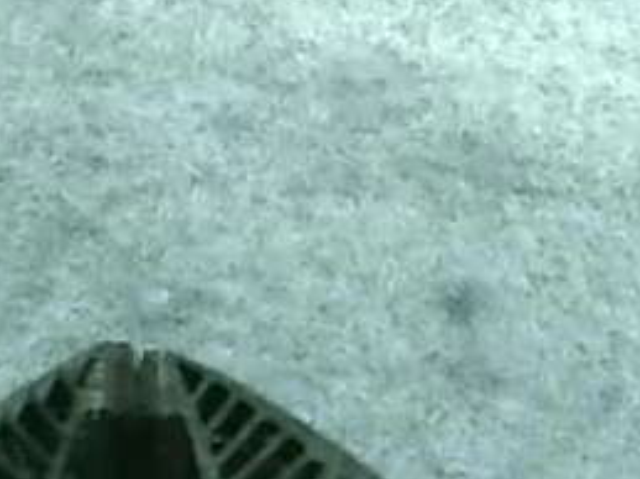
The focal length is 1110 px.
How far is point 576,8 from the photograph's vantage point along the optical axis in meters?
0.238

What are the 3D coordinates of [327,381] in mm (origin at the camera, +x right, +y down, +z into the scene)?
(1, 23, 188)

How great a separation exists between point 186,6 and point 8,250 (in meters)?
0.059

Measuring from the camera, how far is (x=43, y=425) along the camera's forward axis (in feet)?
0.365

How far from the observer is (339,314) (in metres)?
0.192

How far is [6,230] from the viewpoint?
0.177 m

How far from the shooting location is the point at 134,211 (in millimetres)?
186

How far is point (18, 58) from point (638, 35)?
13.2cm

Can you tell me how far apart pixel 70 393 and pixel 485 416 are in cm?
9.7

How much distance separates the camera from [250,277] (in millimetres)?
189

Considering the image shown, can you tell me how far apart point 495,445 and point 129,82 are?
8.9 cm

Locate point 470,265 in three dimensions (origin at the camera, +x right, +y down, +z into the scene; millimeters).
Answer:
(27, 5, 205)

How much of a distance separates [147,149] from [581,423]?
89mm

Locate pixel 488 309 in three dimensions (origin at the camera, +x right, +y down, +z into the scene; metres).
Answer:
(0.030, 0.012, 0.203)

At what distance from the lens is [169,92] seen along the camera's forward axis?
196 mm

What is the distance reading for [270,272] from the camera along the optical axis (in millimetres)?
191

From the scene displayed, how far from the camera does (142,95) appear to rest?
0.637ft
